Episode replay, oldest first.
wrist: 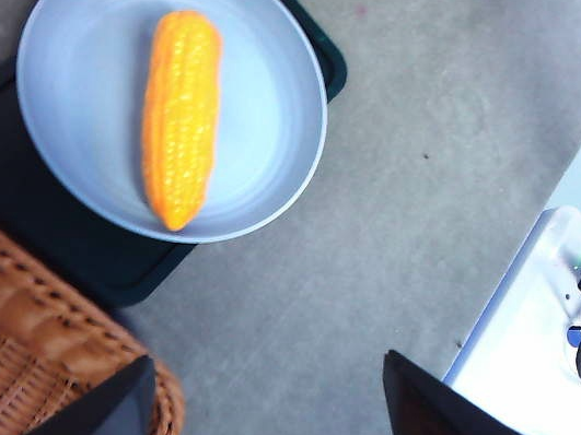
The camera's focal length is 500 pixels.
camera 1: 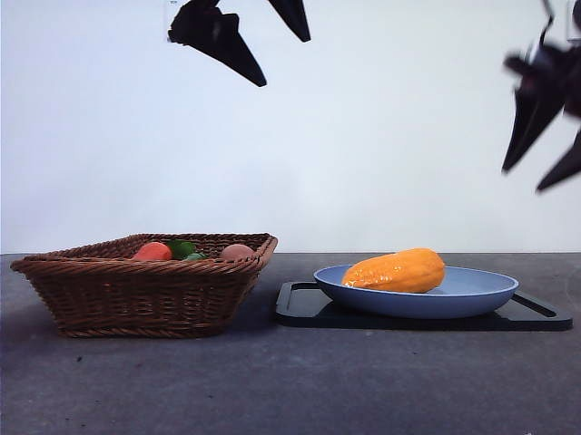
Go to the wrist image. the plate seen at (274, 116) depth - 37 centimetres
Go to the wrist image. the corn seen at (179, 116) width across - 5 centimetres
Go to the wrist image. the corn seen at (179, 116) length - 14 centimetres
